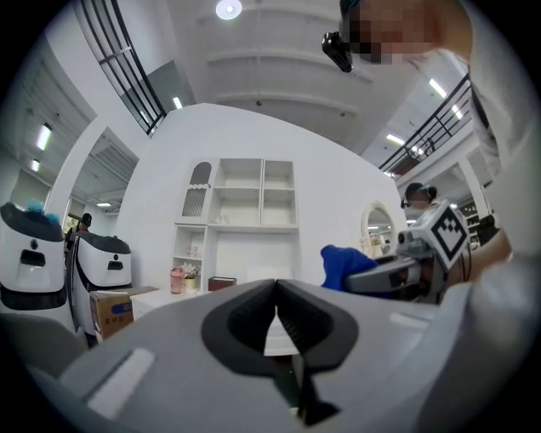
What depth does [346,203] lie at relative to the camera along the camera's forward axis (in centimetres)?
131.3

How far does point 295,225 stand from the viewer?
952 millimetres

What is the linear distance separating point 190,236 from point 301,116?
5664mm

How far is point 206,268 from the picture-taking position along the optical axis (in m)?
0.87

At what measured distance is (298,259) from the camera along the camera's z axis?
96.6cm

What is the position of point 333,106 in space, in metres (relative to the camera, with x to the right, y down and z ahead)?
(2.458, -4.316, 3.756)

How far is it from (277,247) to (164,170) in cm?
171.4

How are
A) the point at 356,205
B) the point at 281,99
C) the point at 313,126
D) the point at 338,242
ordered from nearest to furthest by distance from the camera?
the point at 338,242 → the point at 356,205 → the point at 281,99 → the point at 313,126

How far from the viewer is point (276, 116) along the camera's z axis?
4338 millimetres

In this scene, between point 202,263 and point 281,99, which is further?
point 281,99

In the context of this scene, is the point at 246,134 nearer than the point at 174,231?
No

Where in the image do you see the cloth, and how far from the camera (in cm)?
(344, 263), 16.0 cm

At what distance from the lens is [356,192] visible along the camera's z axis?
1.37 m

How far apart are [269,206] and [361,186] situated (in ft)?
4.01

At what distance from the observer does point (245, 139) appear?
151.6cm

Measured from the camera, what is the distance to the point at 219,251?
1.10 meters

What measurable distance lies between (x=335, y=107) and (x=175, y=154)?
567.9 cm

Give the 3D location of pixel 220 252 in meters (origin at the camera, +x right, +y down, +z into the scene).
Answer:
(-0.453, 0.325, 1.100)
